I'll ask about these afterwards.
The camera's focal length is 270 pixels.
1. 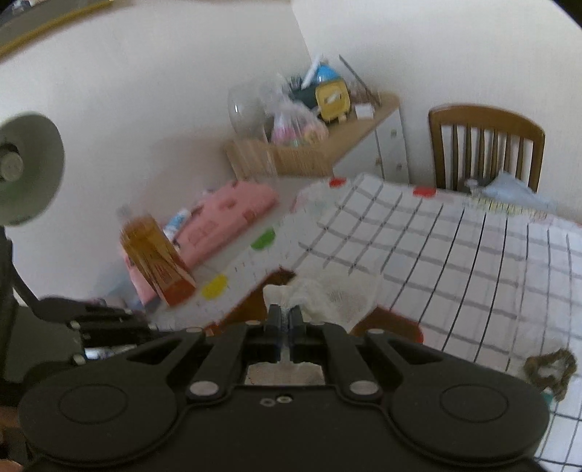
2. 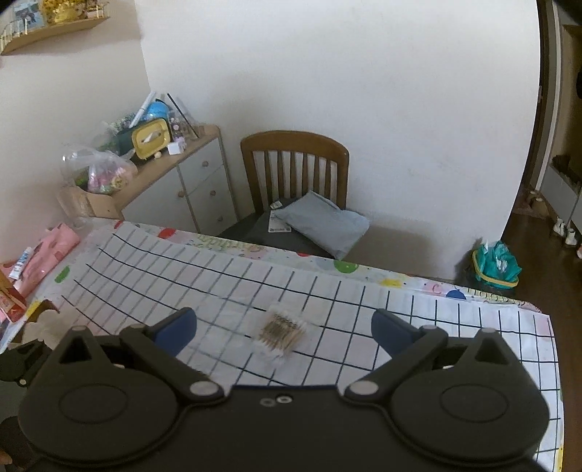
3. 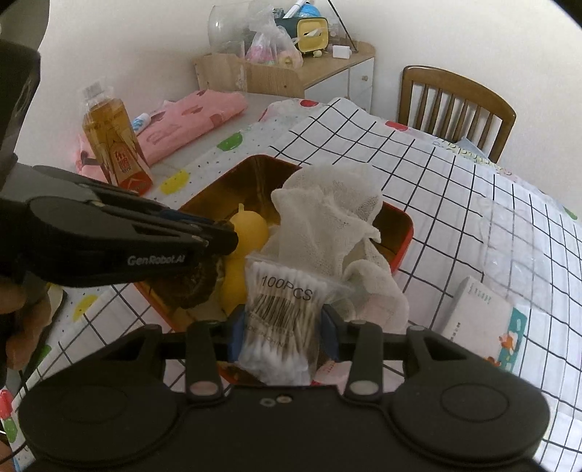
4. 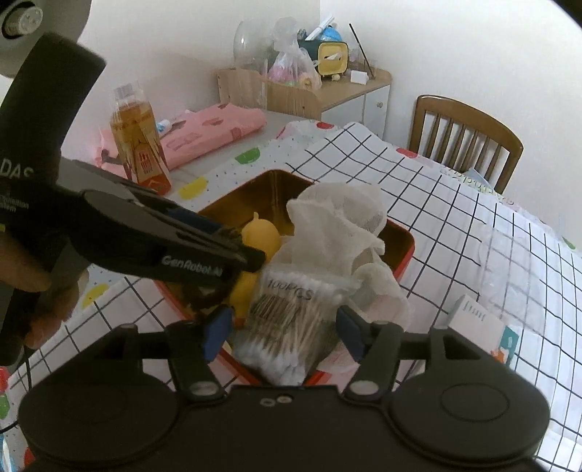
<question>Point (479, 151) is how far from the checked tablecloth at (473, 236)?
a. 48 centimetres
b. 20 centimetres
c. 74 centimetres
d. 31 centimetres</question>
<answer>c</answer>
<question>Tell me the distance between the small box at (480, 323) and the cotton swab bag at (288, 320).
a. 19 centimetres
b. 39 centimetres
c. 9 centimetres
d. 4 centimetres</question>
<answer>a</answer>
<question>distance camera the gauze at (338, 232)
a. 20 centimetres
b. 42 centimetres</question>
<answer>a</answer>
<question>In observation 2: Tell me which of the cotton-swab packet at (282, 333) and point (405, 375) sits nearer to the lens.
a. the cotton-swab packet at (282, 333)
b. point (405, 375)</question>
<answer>b</answer>
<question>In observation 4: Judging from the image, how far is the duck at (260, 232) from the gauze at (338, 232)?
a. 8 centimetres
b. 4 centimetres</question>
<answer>a</answer>
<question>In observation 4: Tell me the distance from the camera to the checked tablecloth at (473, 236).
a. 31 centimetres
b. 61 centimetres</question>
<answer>a</answer>
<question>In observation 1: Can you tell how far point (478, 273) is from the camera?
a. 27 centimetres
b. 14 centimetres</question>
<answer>a</answer>
